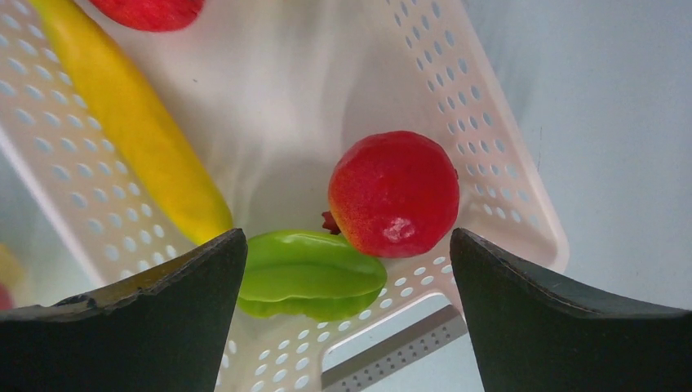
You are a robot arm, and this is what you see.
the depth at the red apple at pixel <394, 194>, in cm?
17.5 cm
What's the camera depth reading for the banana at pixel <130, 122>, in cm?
19.8 cm
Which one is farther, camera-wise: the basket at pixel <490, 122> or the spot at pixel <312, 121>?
the spot at pixel <312, 121>
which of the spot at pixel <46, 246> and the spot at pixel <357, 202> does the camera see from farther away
the spot at pixel <46, 246>
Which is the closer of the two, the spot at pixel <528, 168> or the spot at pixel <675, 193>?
the spot at pixel <528, 168>
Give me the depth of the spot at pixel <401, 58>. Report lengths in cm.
23.4 cm
